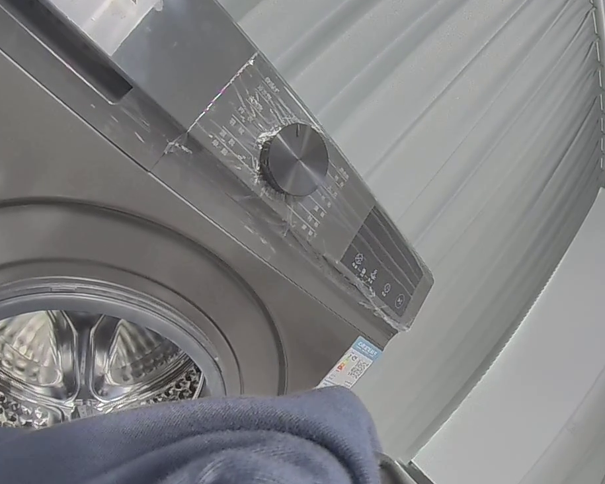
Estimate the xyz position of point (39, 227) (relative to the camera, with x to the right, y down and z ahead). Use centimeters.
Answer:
(-19.7, -1.4, 22.6)

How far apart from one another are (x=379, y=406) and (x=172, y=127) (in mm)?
1724

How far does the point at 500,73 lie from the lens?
3.898 ft

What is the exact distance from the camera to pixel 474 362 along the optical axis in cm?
200.4

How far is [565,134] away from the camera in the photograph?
65.00 inches

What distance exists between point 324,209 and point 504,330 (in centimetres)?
234.4

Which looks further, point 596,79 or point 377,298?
point 596,79

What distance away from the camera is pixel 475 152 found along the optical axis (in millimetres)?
1271

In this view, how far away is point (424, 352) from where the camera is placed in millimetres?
1611

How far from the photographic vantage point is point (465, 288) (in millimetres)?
1591

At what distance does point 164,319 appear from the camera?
0.29 m

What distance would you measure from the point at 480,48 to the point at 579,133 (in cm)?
131.2

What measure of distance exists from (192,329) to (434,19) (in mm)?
1156

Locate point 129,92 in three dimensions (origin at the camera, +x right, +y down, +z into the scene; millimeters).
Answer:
(-119, -103, 216)

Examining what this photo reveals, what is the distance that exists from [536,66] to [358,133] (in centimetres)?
109.3

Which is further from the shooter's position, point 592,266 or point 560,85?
point 592,266

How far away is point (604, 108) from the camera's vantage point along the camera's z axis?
1843 mm

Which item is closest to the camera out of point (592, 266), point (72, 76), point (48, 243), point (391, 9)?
point (72, 76)

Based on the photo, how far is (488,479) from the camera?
178.4 cm

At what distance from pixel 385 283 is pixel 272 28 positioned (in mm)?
695

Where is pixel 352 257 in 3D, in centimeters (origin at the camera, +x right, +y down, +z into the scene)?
(5.3, 1.6, 36.2)

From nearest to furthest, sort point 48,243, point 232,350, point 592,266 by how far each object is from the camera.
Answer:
point 48,243 < point 232,350 < point 592,266

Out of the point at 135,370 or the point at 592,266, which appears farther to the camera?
the point at 592,266
